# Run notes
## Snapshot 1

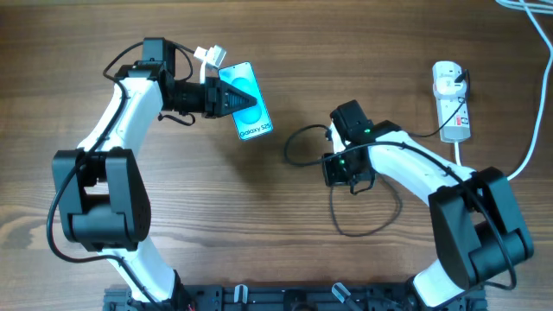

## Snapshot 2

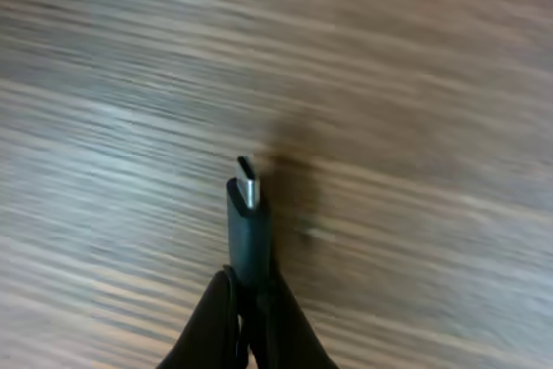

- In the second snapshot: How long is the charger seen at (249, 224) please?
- 0.026 m
